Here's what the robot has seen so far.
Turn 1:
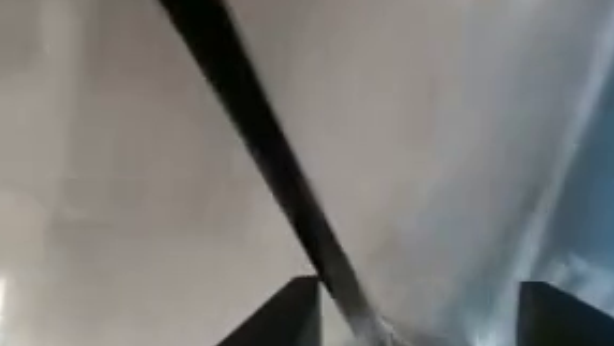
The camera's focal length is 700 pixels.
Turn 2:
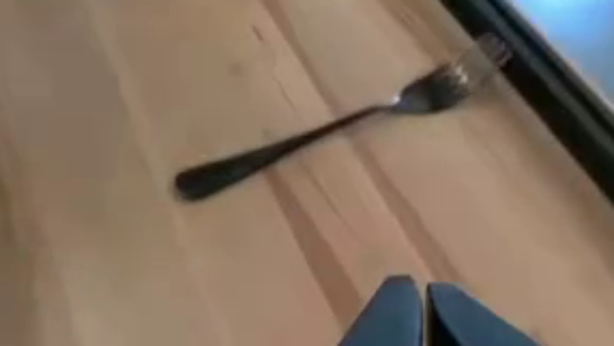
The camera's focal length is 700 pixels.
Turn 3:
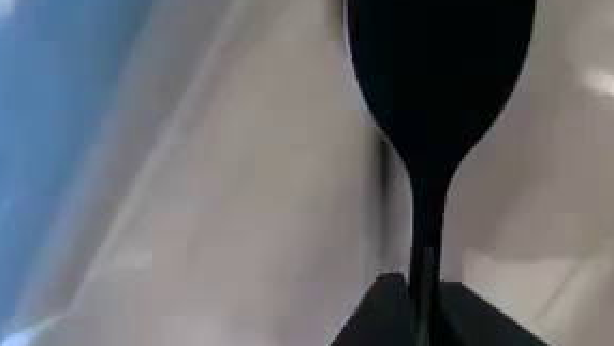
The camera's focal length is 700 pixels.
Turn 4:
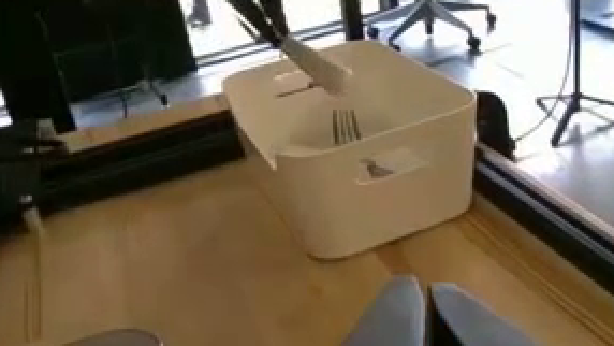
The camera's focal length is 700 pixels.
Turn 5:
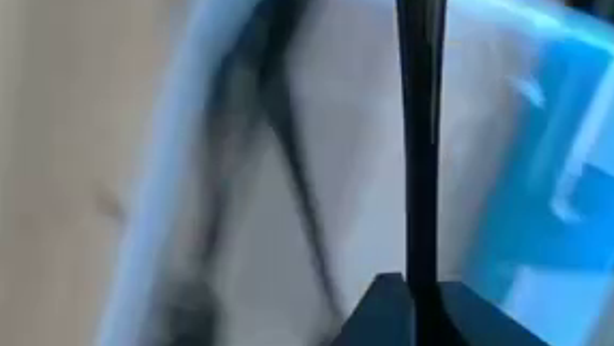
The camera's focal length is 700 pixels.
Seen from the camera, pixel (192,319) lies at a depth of 26 cm.
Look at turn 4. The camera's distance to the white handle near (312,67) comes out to 53 cm.
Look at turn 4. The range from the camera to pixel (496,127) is 57 cm.
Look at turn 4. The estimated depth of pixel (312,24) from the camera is 356 cm.
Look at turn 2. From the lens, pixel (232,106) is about 34 cm away.
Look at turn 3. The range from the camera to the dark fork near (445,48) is 10 cm.
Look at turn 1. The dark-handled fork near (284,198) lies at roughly 14 cm from the camera.
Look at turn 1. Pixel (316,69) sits 12 cm from the camera.
